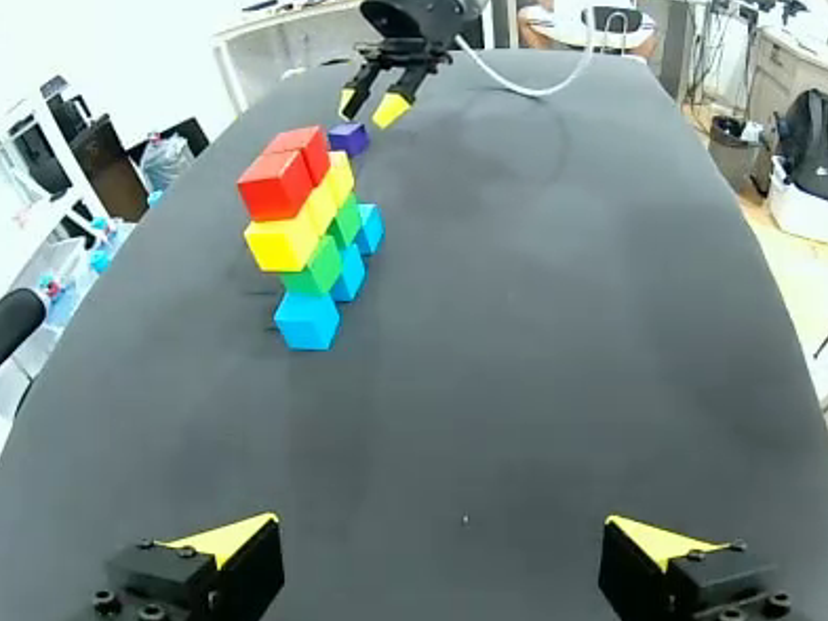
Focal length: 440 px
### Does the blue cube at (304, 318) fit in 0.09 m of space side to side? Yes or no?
Yes

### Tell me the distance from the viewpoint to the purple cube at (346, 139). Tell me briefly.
The depth is 0.430 m.

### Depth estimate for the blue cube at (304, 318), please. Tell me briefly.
I'd say 0.271 m.

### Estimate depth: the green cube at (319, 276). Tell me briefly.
Approximately 0.269 m.

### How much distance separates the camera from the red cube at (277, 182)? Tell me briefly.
Around 0.216 m.

